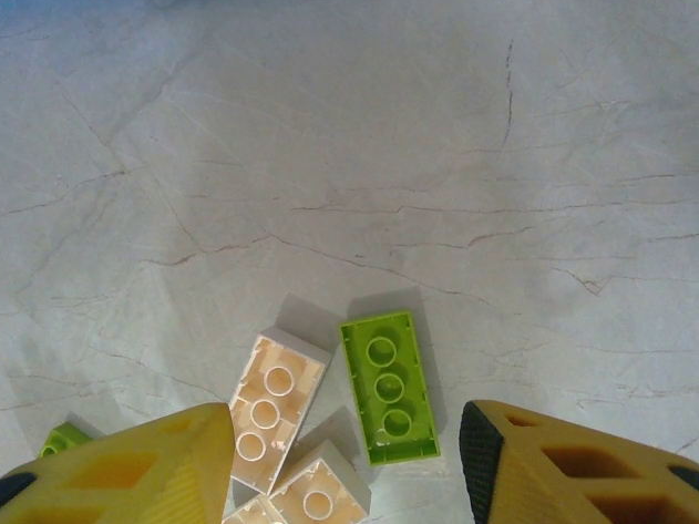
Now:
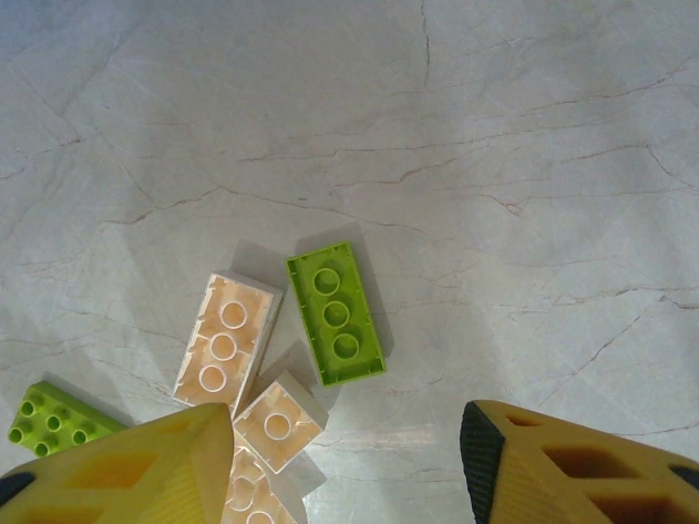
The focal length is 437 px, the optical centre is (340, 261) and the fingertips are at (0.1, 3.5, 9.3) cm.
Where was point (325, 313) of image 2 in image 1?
[378, 385]
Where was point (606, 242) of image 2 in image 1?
[694, 332]
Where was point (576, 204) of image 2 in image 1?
[663, 288]
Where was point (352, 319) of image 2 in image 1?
[406, 394]
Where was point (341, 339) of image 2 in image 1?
[393, 415]
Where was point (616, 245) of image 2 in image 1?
out of view
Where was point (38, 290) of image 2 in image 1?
[68, 327]
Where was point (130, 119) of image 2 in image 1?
[179, 154]
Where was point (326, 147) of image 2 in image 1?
[389, 203]
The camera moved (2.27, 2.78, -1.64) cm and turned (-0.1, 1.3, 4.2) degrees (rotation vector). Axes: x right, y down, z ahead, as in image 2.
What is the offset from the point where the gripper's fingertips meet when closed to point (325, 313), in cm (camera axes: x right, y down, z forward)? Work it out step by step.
Match in image 1: (378, 385)
Lens distortion: small
Without the rotation = (378, 385) rotated by (0.1, -1.3, -4.2) degrees = (377, 381)
Shift in y = 381 - 313 = 68 px
Pixels from centre = 381 - 261 = 120 px
Depth = (focal length * move down - pixels from centre * move ahead) / shift = (437 * 2.78 - 120 * (-1.64)) / 68 = (1214.86 - (-196.8)) / 68 = 1411.66 / 68 = 20.8 cm
Right of the camera = (x - centre x) * depth / focal length = (325 - 340) * 20.8 / 437 = -0.7 cm
Down from the camera = (y - centre y) * depth / focal length = (313 - 261) * 20.8 / 437 = 2.5 cm
Offset = (right, down, depth) - fingertips = (-0.7, 2.5, 20.8) - (0.1, 3.5, 9.3) = (-0.8, -1.0, 11.5) cm
Is that point where the fingertips would close? no
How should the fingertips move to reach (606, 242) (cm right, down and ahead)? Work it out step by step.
Match in image 1: (694, 332)
Lens distortion: small
Without the rotation = (694, 332) rotated by (0.1, -1.3, -4.2) degrees = (682, 305)
Shift in x = 682 - 606 = 76 px
Pixels from centre = 682 - 340 = 342 px
Depth = (focal length * move right - pixels from centre * move ahead) / shift = (437 * 2.27 - 342 * (-1.64)) / 76 = (991.99 - (-560.88)) / 76 = 1552.87 / 76 = 20.4 cm
Right of the camera ~ 12.6 cm
Down from the camera ~ -0.9 cm
Offset = (right, down, depth) - fingertips = (12.6, -0.9, 20.4) - (0.1, 3.5, 9.3) = (12.5, -4.4, 11.1) cm
Is that point where the fingertips would close? no
